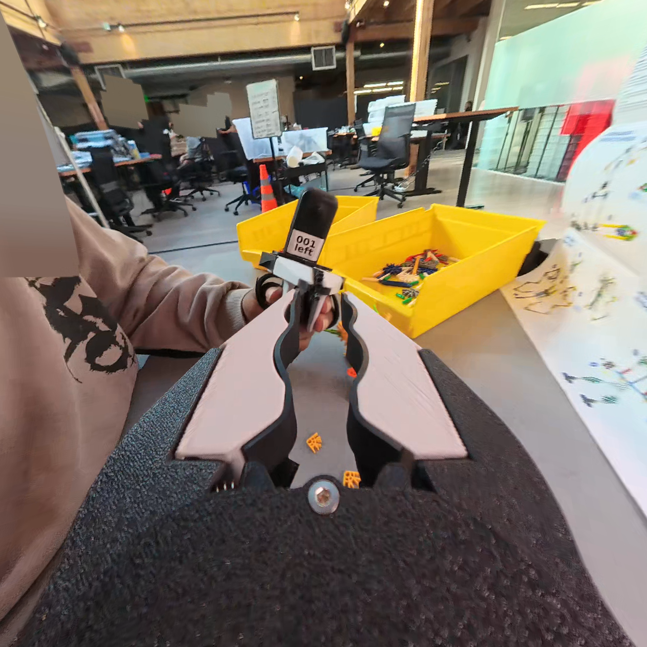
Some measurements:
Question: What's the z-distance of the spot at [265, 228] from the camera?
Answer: Estimated at 64.6 centimeters.

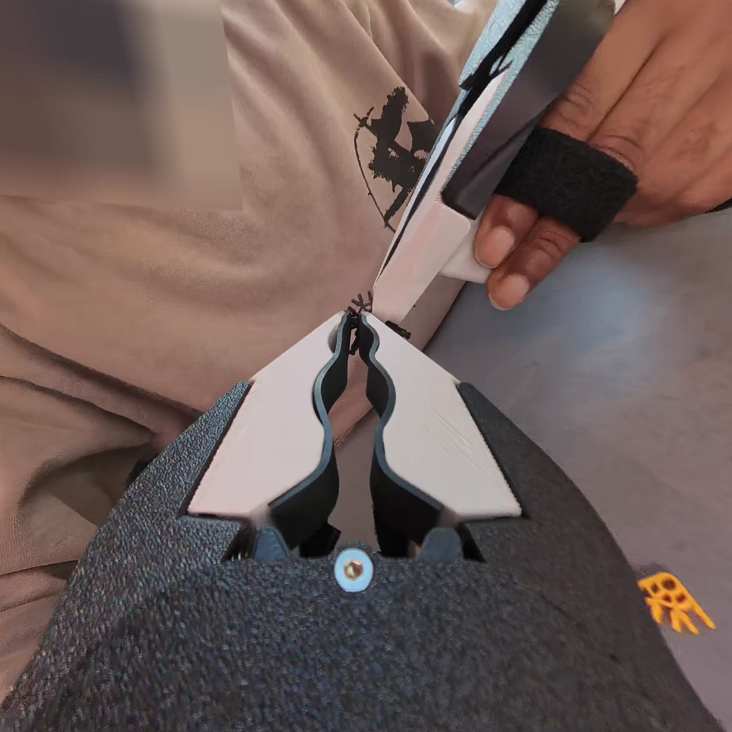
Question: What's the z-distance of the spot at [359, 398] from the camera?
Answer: Estimated at 28.4 centimeters.

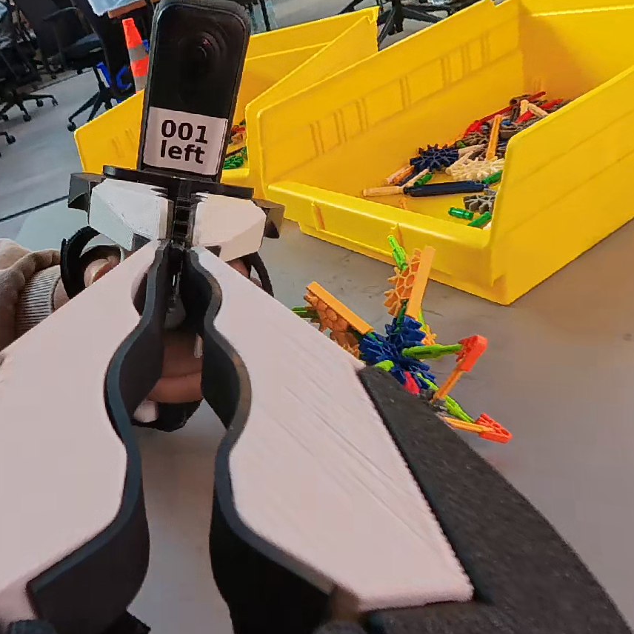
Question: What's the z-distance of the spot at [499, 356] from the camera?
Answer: Estimated at 33.5 centimeters.

